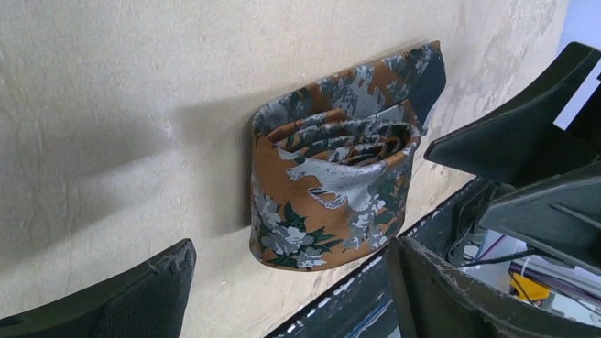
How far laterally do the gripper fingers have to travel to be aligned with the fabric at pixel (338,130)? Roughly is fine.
Relative to the jaws, the side-to-side position of the fabric is 2cm right.
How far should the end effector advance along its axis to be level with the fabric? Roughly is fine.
The remaining forward travel before the fingers are even with the fabric is 9cm.
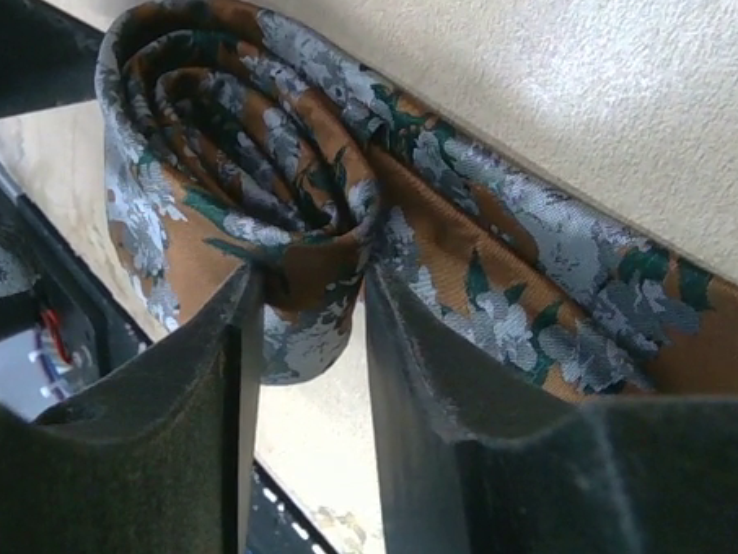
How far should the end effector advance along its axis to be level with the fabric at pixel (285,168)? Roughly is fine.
The remaining forward travel before the fingers are even with the fabric is 3cm.
